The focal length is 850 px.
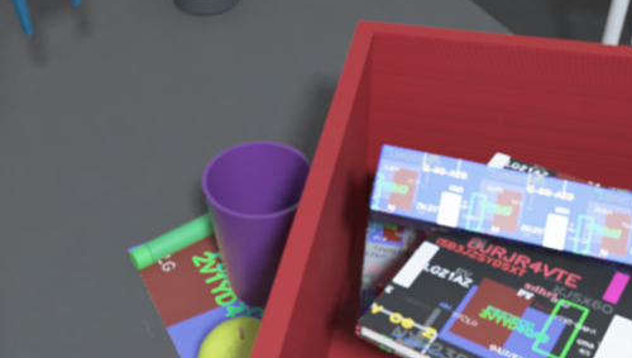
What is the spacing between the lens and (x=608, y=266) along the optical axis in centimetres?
49.4

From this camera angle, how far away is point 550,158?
65.5 cm

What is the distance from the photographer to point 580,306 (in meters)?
0.468

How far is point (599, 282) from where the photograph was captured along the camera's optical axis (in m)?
0.483

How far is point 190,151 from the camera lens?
0.779m

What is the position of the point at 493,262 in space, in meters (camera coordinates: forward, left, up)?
(0.495, -0.099, -0.046)

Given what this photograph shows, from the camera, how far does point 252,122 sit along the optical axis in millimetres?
811

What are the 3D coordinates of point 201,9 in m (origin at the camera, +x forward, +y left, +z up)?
(0.943, 0.128, 0.190)

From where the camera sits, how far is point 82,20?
948 millimetres

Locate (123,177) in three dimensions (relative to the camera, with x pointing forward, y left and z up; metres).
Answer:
(0.752, 0.172, 0.001)

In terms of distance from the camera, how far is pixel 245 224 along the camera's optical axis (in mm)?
569

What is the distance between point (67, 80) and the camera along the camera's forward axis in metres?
0.862
